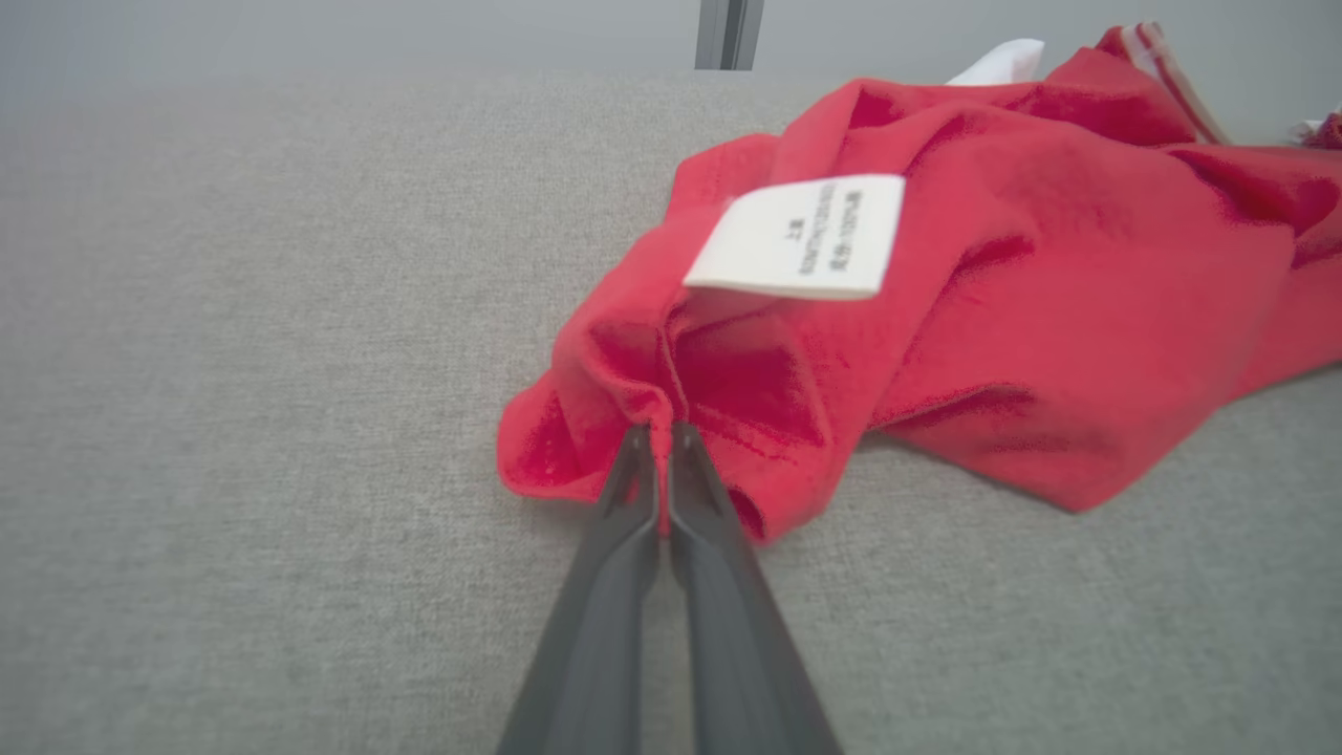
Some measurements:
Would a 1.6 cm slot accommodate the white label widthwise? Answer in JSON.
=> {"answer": false}
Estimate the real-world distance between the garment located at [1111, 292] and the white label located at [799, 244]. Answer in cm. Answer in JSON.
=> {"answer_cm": 12.5}
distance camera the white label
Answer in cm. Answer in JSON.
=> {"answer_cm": 8.3}
